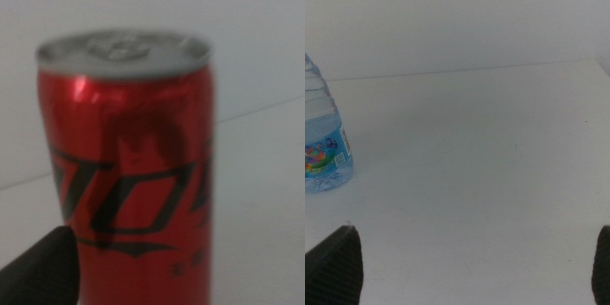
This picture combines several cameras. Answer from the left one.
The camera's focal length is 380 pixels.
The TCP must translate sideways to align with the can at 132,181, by 0.04m left.
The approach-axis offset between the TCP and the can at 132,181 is 0.12m.
